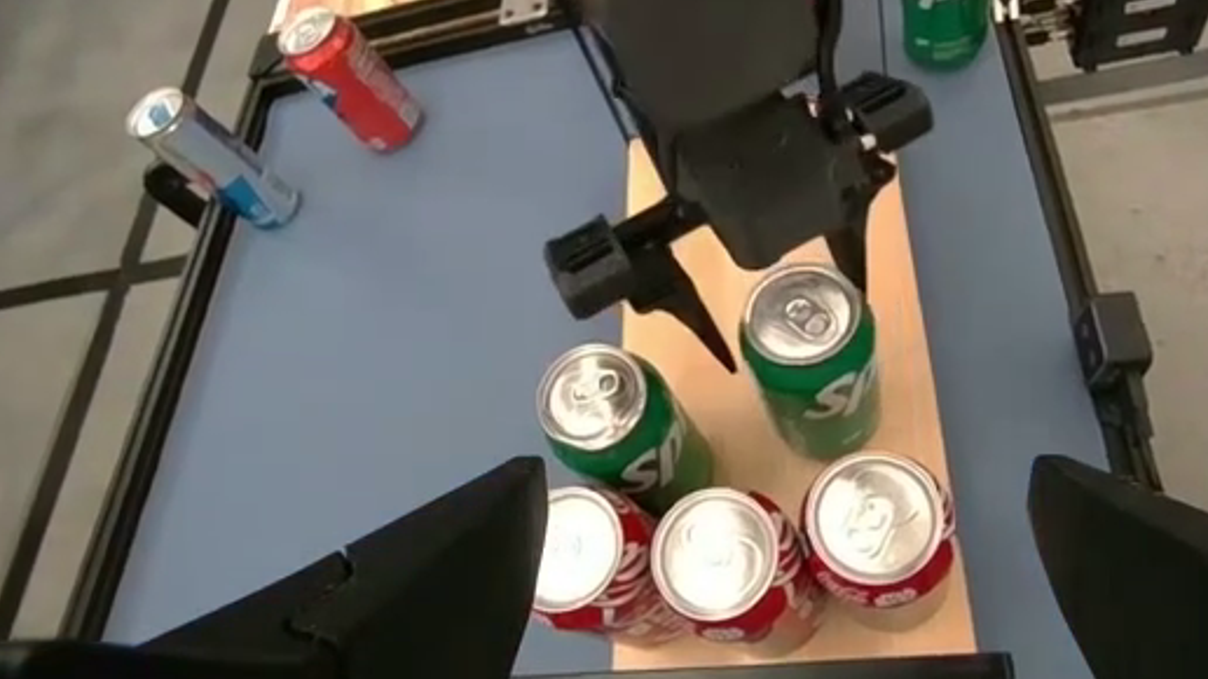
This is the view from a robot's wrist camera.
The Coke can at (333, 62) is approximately 6.2 centimetres in width.
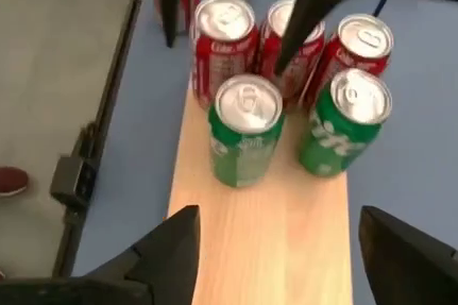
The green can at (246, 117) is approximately 5.8 centimetres in width.
